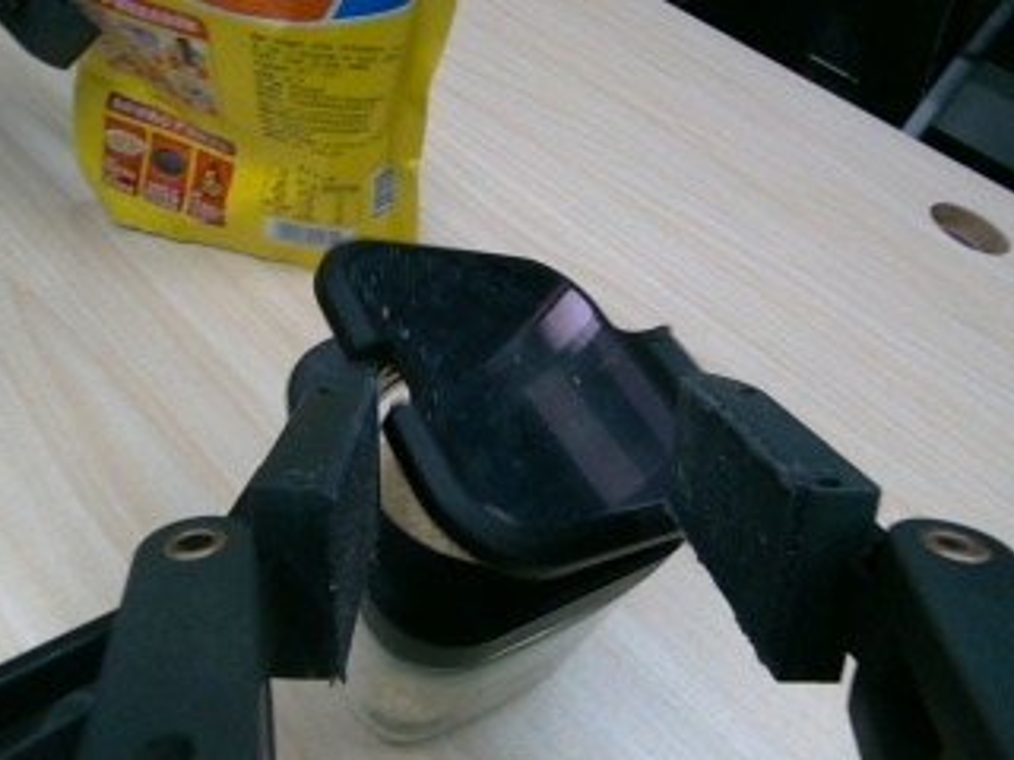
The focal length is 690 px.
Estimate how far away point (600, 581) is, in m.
0.12
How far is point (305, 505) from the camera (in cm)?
6.9
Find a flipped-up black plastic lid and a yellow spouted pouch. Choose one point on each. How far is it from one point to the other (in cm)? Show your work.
Flipped-up black plastic lid: at (530, 435), depth ≈ 13.2 cm
Yellow spouted pouch: at (251, 99), depth ≈ 22.6 cm
Gap in the image plane ≈ 13.2 cm
Depth gap = 22.6 - 13.2 = 9.4 cm
Straight-line distance = √(gap in the image plane² + depth gap²) = √(13.2² + 9.4²) = 16.2 cm
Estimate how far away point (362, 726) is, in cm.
18.0
